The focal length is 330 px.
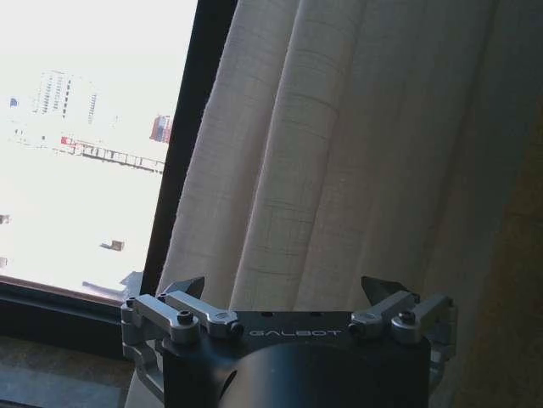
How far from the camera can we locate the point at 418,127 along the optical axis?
0.35m

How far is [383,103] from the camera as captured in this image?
1.176ft

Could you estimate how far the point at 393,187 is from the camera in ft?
1.14

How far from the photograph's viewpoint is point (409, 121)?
349mm

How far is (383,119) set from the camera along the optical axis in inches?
14.13

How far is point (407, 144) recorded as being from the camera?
1.169ft

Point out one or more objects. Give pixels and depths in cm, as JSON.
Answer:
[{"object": "curtain", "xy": [339, 154], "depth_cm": 35.5}]
